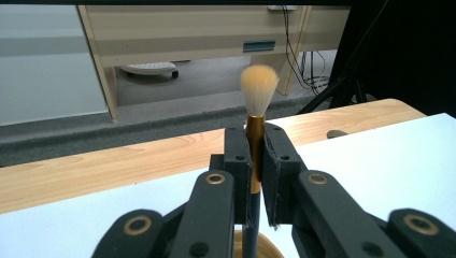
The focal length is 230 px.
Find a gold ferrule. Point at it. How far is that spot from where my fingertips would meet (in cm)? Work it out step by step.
Where the fingertips would meet: pixel (248, 144), depth ≈ 11.4 cm
Gold ferrule: pixel (255, 120), depth ≈ 9.4 cm
Ahead = object depth - fingertip depth = 9.4 - 11.4 = -2.0 cm
Right of the fingertips ≈ 0.1 cm
Down from the fingertips ≈ -1.1 cm
Distance = √(ahead² + right² + down²) = √((-2.0)² + 0.1² + (-1.1)²) = 2.3 cm
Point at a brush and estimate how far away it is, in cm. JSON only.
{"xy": [258, 75], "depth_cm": 8.6}
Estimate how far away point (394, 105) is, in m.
0.524
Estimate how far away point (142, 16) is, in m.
1.107
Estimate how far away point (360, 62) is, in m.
1.284
